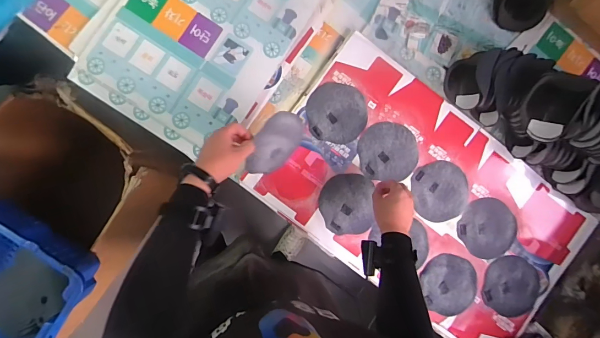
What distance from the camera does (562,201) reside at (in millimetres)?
960

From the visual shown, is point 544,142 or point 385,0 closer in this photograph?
point 544,142

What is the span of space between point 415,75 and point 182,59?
0.59m

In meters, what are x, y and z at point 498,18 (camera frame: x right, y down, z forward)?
(0.548, -0.415, 0.955)

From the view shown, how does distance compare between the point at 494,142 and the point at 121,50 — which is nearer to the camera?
the point at 121,50

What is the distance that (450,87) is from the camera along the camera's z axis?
0.90m

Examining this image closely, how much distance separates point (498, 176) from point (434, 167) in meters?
0.20

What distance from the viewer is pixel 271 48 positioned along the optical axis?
2.798 ft

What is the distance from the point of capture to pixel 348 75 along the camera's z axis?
0.86m

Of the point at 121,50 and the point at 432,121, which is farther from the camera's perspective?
the point at 432,121

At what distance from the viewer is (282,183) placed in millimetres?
847

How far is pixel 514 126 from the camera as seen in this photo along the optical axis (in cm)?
86.7

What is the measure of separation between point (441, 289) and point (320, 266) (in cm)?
79.8

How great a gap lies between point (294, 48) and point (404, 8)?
1.028ft

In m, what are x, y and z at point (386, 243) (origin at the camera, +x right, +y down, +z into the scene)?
(0.173, 0.150, 0.697)

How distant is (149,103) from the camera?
82.4 cm

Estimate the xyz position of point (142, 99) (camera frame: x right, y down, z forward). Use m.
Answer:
(-0.374, -0.164, 0.824)

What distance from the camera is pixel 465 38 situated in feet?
2.98

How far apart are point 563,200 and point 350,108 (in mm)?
648

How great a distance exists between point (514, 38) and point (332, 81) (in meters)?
0.54

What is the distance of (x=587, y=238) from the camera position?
0.99 meters
